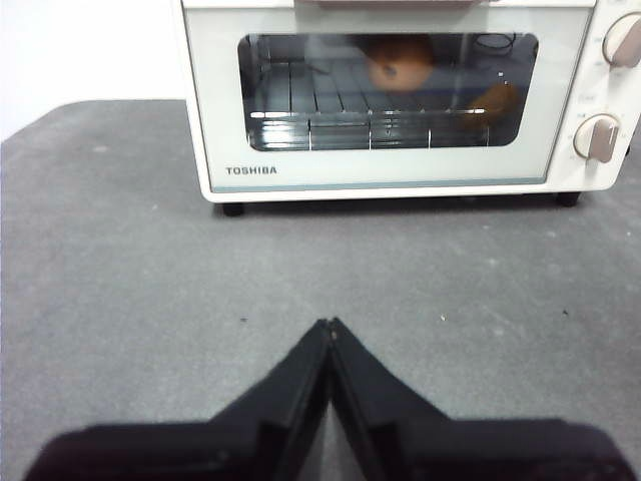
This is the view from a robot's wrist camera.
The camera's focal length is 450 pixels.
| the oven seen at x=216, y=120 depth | 36 cm |
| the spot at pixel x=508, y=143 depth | 39 cm |
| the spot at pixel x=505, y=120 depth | 38 cm |
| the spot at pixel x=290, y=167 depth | 38 cm |
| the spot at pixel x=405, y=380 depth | 26 cm |
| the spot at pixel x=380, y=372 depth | 10 cm |
